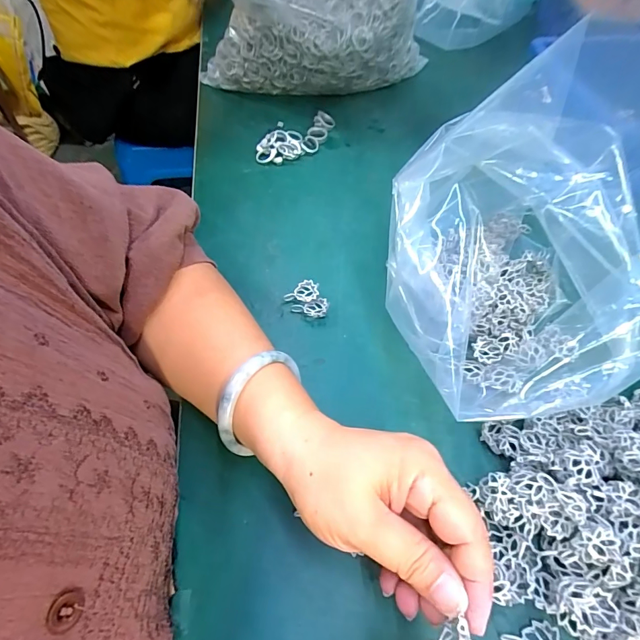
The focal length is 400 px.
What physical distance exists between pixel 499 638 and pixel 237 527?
0.163 meters

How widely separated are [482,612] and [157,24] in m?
0.886

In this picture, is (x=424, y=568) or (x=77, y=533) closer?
(x=77, y=533)

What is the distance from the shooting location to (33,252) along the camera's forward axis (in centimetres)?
17.3

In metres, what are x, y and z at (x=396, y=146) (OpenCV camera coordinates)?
(0.094, -0.216, 0.509)

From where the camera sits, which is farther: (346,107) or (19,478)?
(346,107)

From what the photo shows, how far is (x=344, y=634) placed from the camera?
0.728 ft

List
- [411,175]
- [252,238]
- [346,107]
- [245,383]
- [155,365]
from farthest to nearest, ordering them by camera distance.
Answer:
[346,107]
[252,238]
[411,175]
[155,365]
[245,383]

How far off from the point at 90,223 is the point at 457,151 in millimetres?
267

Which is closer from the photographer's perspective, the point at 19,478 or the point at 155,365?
the point at 19,478

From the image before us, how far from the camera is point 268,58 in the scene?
481 millimetres

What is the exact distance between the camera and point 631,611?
22.2 cm

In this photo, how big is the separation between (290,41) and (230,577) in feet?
1.683

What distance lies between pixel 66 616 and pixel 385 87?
2.126 feet

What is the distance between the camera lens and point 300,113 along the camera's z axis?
1.721 feet

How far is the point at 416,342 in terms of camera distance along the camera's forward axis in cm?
32.2

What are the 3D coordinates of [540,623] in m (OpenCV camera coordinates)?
(0.125, 0.174, 0.230)

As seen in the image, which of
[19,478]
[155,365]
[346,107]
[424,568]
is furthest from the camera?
[346,107]

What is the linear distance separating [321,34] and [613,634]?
55.4cm

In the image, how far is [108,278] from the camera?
8.73 inches

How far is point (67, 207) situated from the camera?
0.210 meters

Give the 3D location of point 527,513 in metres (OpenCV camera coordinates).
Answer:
(0.124, 0.117, 0.243)

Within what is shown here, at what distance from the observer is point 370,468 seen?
0.187m
